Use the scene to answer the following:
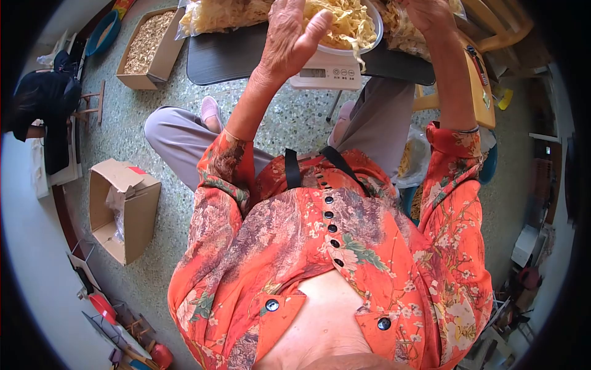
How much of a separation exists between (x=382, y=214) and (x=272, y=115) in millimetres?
702

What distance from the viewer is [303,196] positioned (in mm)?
294

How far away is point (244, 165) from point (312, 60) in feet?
0.75

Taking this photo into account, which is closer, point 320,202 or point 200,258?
point 200,258

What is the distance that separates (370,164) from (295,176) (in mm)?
182

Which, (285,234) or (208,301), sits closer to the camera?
(208,301)

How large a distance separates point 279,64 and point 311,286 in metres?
0.24

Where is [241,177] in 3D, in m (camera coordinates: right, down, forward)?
(-0.092, -0.005, 0.330)

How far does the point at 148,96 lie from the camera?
31.03 inches

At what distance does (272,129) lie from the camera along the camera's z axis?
834 millimetres

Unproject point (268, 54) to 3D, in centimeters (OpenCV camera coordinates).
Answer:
(-3.1, -15.7, 19.6)

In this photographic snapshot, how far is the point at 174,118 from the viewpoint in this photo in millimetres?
345

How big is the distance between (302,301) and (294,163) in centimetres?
35.3

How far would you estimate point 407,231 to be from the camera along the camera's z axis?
0.24 meters

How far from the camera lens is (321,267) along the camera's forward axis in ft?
0.57

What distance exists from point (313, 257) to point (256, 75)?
23.7cm

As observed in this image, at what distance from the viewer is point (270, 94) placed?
0.762 feet

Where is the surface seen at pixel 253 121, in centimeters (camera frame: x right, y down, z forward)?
(-5.7, -8.5, 26.0)

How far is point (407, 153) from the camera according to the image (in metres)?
0.80

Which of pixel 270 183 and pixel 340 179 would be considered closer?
pixel 340 179

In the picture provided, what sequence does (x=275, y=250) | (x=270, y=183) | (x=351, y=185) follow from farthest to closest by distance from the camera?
(x=270, y=183)
(x=351, y=185)
(x=275, y=250)

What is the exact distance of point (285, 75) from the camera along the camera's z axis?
20.8 centimetres

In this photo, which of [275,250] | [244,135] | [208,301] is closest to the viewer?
[208,301]
